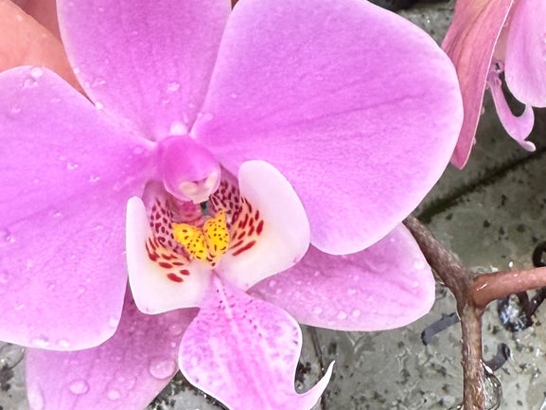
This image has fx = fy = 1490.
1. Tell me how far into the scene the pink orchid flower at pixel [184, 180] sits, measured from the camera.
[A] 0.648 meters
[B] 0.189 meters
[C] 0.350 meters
B
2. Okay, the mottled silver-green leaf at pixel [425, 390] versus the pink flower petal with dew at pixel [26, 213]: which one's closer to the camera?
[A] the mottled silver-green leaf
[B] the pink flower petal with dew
B
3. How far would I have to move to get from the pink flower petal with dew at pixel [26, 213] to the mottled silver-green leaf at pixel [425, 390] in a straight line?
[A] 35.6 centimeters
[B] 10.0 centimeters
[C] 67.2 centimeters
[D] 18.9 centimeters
B
